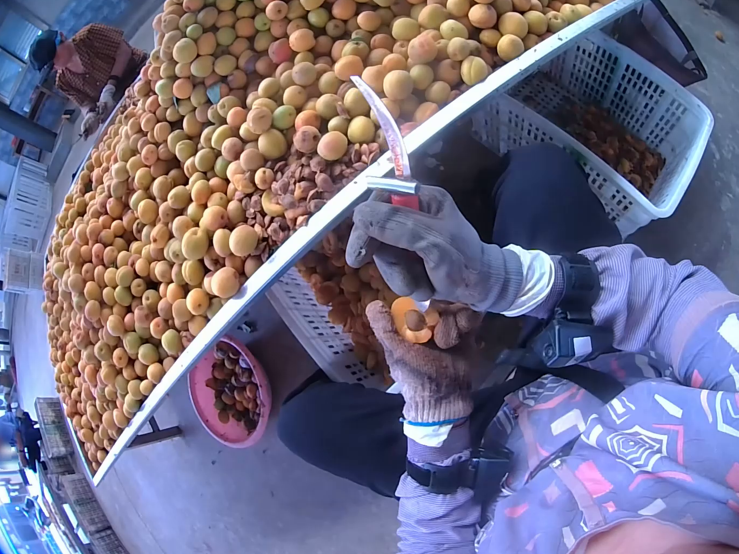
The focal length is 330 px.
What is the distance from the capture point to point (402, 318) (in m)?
0.30

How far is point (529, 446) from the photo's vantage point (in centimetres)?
27.9

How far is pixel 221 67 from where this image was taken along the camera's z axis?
474mm

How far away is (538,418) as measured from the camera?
29.2 cm

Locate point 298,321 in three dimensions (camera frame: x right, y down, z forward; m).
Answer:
(-0.142, 0.088, 0.650)

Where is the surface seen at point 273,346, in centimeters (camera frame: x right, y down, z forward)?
(-30.4, 21.9, 100.0)

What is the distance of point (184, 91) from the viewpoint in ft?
1.59

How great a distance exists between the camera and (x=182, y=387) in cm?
98.2

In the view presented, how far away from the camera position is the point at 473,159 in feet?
2.68

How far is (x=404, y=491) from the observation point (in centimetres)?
29.8

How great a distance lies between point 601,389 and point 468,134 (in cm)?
72.7

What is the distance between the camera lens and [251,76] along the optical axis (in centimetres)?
48.8

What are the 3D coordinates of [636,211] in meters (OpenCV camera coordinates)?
(0.505, -0.122, 0.475)

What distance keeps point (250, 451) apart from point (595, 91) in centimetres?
151.4

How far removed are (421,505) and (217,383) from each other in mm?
872
